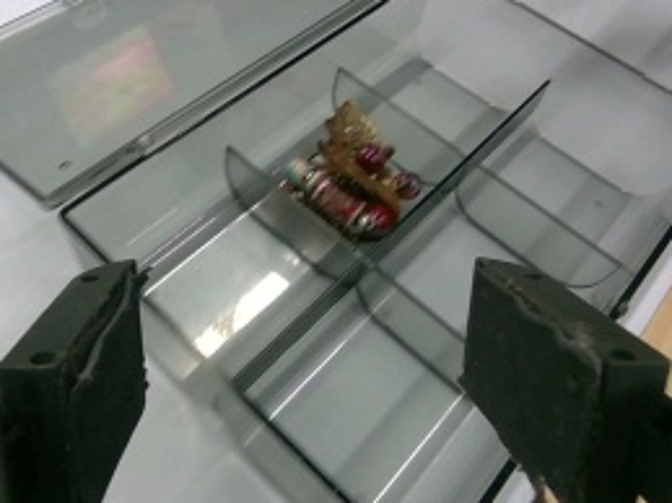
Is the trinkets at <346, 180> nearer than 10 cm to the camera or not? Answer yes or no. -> no
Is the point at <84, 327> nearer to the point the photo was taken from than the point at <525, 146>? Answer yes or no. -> yes
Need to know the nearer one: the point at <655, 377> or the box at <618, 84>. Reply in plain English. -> Closer: the point at <655, 377>
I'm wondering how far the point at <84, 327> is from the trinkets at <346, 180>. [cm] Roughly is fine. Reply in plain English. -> That's roughly 12 cm.
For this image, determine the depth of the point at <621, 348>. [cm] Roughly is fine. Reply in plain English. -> About 7 cm.
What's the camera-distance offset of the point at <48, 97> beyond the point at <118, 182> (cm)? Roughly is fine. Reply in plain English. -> Close to 7 cm.
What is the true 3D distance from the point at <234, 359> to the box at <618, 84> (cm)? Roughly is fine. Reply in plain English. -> Estimated: 17 cm.
